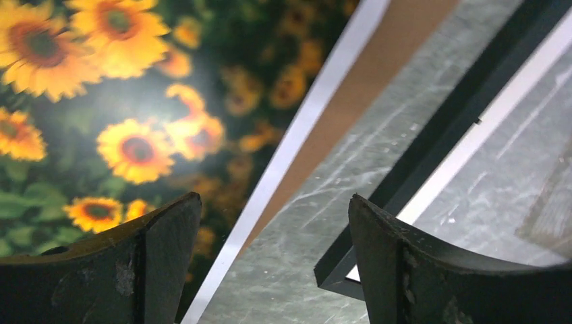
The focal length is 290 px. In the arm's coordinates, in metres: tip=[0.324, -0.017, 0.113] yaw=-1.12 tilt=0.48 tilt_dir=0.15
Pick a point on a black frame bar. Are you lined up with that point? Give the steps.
Black frame bar: at (539, 13)
Spot straight below the gripper: (259, 134)
Error right in the image ≈ 0.199 m
Error up in the image ≈ 0.092 m
Image right, in the arm's axes = (cos(yaw), sin(yaw)) = (cos(-1.12), sin(-1.12)) = (0.436, -0.900)
Image up, in the arm's axes = (-sin(yaw), cos(yaw)) = (0.900, 0.436)
Move = error right * image right + error up * image up = 0.199 * (0.436, -0.900) + 0.092 * (0.900, 0.436) = (0.170, -0.139) m
Target = tip + move = (0.324, -0.017) + (0.170, -0.139) = (0.494, -0.156) m
Distance to move = sqrt(0.170^2 + (-0.139)^2) = 0.220 m
Lined up (within 0.02 m)? 0.220 >= 0.02, so no
